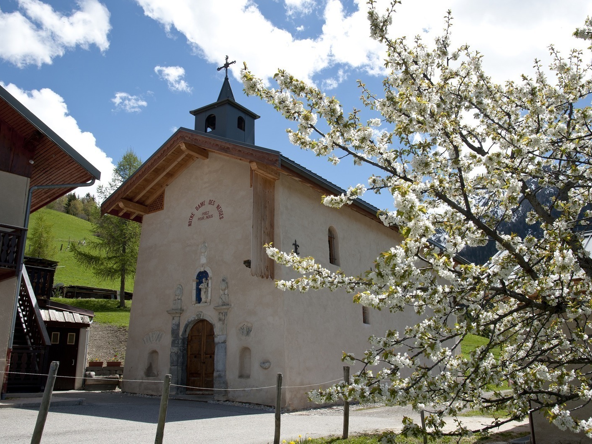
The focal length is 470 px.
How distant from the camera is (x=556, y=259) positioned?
13.5 feet

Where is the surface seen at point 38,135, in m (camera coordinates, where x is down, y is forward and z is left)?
(-2.06, 11.35, 6.16)

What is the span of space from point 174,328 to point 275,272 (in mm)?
3742

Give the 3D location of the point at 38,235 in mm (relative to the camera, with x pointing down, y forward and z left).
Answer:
(1064, 36162, 19607)

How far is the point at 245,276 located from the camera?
12.4 metres

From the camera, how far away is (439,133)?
16.4 ft

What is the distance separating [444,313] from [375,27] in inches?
122

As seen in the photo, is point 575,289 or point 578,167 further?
point 578,167

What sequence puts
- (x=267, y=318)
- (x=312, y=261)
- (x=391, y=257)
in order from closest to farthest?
(x=391, y=257) → (x=312, y=261) → (x=267, y=318)

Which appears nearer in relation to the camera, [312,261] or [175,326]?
[312,261]

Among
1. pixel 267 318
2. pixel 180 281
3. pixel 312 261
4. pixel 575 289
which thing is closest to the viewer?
pixel 575 289

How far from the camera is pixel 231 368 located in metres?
12.0

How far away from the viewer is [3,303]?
33.4 ft

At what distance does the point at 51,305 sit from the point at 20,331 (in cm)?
345

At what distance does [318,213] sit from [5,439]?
939cm

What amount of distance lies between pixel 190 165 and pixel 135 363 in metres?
6.24

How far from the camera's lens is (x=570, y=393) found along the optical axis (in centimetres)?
477

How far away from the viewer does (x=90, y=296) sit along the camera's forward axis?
31303mm

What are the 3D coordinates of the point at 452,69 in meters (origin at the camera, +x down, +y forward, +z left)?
(-2.02, 6.22, -2.07)

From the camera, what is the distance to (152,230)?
15335 mm

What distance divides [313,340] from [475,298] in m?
8.10

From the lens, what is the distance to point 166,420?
28.2ft

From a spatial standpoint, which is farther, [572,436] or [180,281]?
[180,281]
